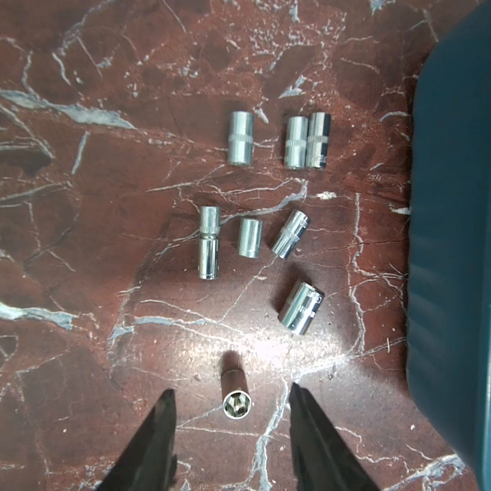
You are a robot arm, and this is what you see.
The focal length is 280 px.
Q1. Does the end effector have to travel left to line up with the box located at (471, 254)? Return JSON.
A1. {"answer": false}

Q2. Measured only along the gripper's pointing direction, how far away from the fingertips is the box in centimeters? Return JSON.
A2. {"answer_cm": 3.6}

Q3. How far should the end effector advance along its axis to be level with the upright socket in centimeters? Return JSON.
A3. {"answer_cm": 3.5}

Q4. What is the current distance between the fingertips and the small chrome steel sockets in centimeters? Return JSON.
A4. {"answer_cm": 7.4}

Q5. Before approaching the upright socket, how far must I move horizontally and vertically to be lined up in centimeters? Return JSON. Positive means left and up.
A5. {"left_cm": -0.2, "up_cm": -5.0}

